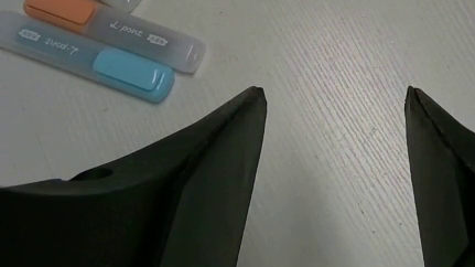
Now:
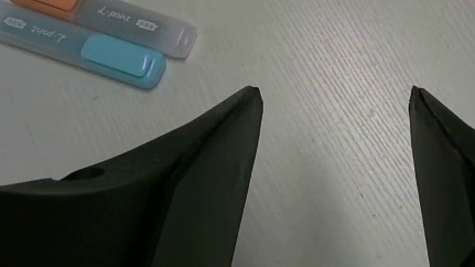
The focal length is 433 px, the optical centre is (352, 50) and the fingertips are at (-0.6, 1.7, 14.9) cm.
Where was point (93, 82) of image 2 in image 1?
[103, 95]
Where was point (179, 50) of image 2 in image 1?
[187, 65]
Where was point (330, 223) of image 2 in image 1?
[330, 239]
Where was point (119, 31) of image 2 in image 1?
[130, 45]
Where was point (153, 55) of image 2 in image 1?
[163, 70]
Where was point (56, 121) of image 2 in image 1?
[66, 131]
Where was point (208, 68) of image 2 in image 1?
[216, 84]
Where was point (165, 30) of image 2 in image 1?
[175, 45]
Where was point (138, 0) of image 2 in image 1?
[149, 15]
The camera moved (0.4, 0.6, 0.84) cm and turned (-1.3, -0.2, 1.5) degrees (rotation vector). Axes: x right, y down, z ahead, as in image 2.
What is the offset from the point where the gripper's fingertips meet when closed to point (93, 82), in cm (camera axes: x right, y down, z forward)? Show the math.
In image 1: (103, 95)
Lens distortion: small
With the camera's turn undone = (103, 95) rotated by (1.3, 0.2, -1.5) degrees = (107, 91)
Disparity in x = 107 − 93 = 14 px
Pixels from centre = 107 − 352 = -245 px
Depth = (focal length × move right − pixels from centre × move ahead) ÷ disparity = (433 × 0.4 − (-245) × 0.84) ÷ 14 = (173.2 − (-205.8)) ÷ 14 = 379 ÷ 14 = 27.1 cm
Right of the camera ≈ -16.4 cm
Down from the camera ≈ 2.0 cm
From the fingertips = (right, down, depth) − fingertips = (-16.4, 2.0, 27.1) − (-0.6, 1.7, 14.9) = (-15.8, 0.3, 12.2) cm
Between the fingers? no
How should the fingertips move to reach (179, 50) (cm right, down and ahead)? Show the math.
In image 1: (187, 65)
Lens distortion: small, but there's too little parallax to triangulate reliably
Depth by eye ≈ 27.3 cm
Right of the camera = (x − centre x) × depth ÷ focal length = (179 − 352) × 27.3 ÷ 433 = -10.9 cm
Down from the camera = (y − centre y) × depth ÷ focal length = (50 − 50) × 27.3 ÷ 433 = 0.0 cm
From the fingertips = (right, down, depth) − fingertips = (-10.9, 0.0, 27.3) − (-0.6, 1.7, 14.9) = (-10.3, -1.7, 12.4) cm
Between the fingers? no
